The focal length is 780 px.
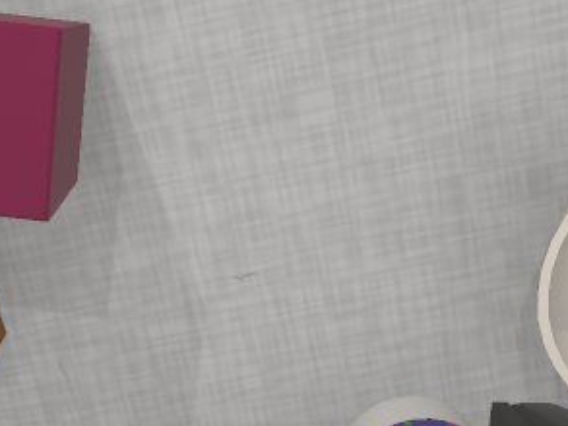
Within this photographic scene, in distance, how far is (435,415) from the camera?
0.873 feet

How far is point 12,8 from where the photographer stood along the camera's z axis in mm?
230

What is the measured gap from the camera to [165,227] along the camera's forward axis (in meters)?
0.253

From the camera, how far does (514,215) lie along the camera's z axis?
0.864 feet

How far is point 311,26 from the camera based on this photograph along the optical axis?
241 millimetres
